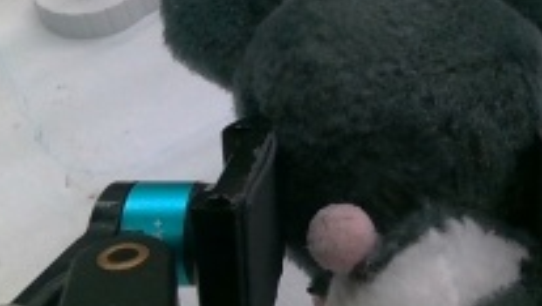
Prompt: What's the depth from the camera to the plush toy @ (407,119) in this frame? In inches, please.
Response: 3.0 in

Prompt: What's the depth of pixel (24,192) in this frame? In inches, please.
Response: 9.6 in

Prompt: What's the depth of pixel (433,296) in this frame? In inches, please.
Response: 2.8 in

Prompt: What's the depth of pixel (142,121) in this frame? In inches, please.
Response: 10.2 in

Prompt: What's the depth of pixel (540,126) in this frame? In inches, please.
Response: 3.3 in

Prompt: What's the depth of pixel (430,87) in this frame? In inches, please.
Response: 3.0 in

